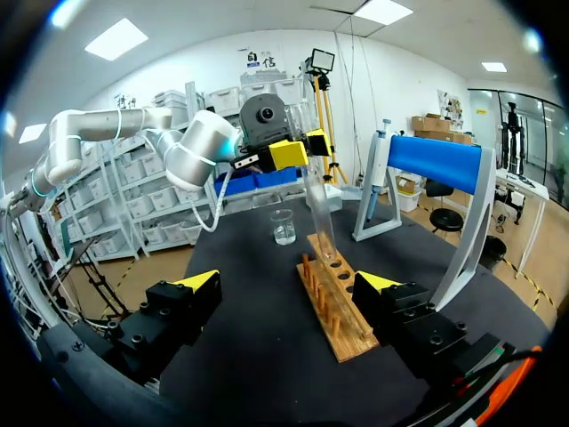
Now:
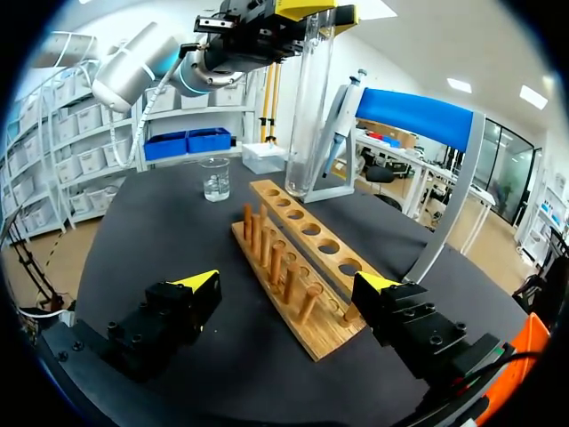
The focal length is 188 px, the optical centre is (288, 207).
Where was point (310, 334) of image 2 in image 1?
[338, 344]
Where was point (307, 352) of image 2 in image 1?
[335, 356]
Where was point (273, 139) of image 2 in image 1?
[336, 165]
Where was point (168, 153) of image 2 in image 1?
[238, 189]
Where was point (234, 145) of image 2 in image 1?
[300, 176]
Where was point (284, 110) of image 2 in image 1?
[341, 137]
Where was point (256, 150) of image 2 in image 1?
[316, 194]
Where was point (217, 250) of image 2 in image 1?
[282, 285]
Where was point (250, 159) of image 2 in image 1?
[312, 202]
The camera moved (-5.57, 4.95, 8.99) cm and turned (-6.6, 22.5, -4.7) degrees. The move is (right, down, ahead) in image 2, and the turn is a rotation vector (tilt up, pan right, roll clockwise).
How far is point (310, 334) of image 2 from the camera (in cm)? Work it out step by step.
Same point in image 1: (338, 344)
Lens distortion: too large to triangulate
Estimated depth: about 15.6 cm
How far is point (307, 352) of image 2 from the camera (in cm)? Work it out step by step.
Same point in image 1: (335, 356)
Lens distortion: too large to triangulate
Estimated depth: about 14.8 cm
